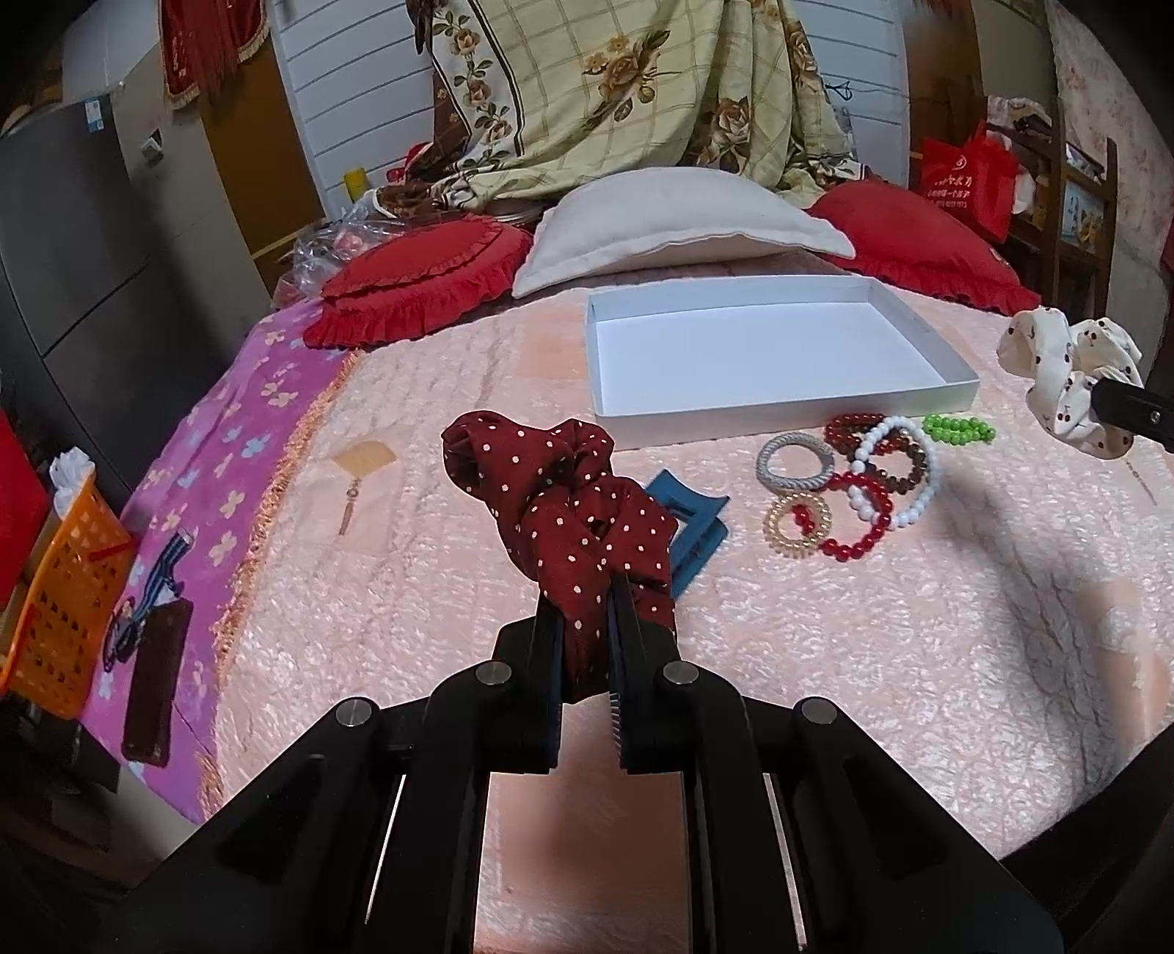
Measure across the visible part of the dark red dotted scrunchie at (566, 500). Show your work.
Actual size: about 4.7 cm
Edges: (512, 563), (647, 493)
Apparent size = sqrt((647 - 512)^2 + (563 - 493)^2) = 152 px
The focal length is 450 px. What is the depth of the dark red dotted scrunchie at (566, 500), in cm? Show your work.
Depth = focal length * actual size / apparent size = 450 * 4.7 / 152 = 13.9 cm
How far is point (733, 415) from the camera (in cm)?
29.5
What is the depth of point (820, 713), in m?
0.061
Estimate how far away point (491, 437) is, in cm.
13.3
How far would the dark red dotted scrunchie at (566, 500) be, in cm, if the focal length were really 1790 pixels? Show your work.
Depth = focal length * actual size / apparent size = 1790 * 4.7 / 152 = 55.3 cm
